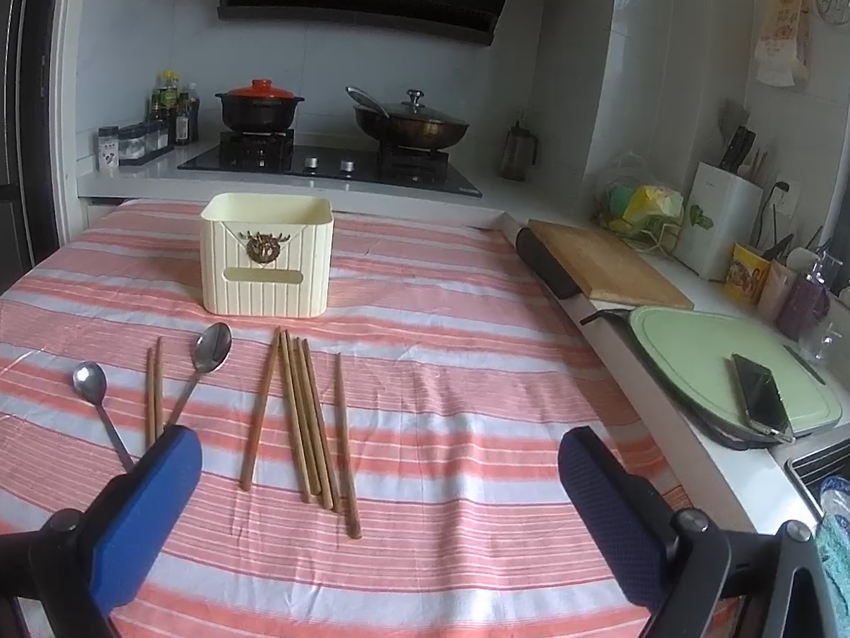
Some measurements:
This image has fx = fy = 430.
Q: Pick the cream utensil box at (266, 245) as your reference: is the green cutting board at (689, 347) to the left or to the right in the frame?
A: right
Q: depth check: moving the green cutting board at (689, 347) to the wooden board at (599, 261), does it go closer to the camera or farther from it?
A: farther
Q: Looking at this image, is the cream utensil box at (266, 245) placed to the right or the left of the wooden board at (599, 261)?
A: left
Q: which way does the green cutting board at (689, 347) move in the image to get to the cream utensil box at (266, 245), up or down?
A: up
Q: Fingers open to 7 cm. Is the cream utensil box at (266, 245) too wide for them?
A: yes
